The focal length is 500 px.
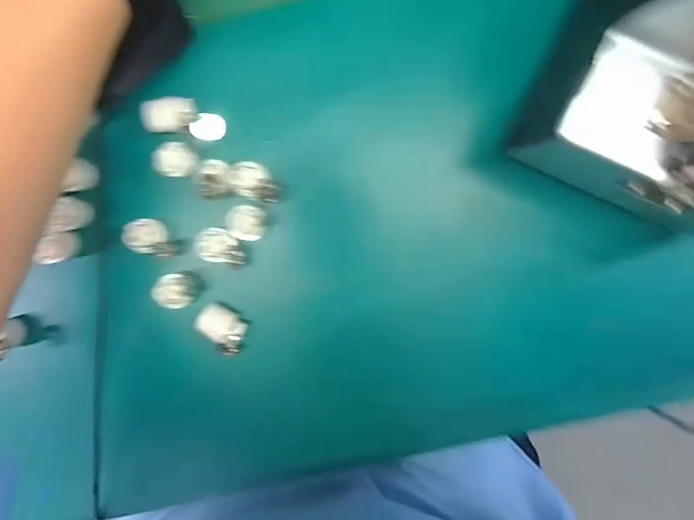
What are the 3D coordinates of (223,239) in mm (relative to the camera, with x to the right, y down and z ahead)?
(-78, -13, 297)

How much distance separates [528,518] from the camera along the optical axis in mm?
447

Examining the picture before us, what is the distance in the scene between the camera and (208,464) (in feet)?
1.290

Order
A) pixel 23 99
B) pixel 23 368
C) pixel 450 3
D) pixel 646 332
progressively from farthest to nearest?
pixel 646 332 > pixel 450 3 > pixel 23 368 > pixel 23 99

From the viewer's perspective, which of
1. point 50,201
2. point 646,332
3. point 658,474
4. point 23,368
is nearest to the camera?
point 50,201

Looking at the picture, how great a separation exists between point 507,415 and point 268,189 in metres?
0.296

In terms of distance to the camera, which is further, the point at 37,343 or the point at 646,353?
the point at 646,353

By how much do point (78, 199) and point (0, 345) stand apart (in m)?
0.100

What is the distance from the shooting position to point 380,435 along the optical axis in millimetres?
457

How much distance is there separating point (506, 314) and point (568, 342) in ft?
0.163

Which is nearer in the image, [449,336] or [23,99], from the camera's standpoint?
[23,99]

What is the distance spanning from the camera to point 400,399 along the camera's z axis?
46.3 centimetres

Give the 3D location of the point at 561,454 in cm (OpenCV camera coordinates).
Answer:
(22.9, 21.2, 60.4)

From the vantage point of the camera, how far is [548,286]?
17.21 inches

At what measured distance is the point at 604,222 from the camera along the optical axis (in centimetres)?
39.9

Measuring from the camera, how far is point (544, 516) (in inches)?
17.68

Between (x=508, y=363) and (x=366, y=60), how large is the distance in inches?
10.89

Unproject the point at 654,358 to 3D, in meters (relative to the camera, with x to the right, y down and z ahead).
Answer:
(0.216, 0.069, 0.400)

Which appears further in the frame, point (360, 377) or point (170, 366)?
point (360, 377)

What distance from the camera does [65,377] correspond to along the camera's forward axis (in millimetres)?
331

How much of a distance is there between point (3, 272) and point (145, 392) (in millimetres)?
184

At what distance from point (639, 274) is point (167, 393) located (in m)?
0.363

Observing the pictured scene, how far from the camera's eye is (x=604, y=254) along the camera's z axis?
411 mm
